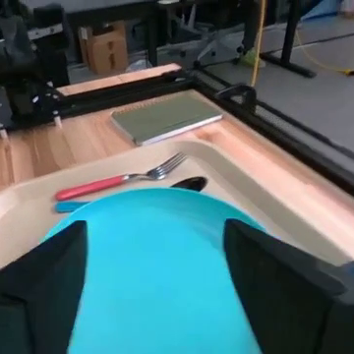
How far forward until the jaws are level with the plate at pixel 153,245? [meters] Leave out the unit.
0.227
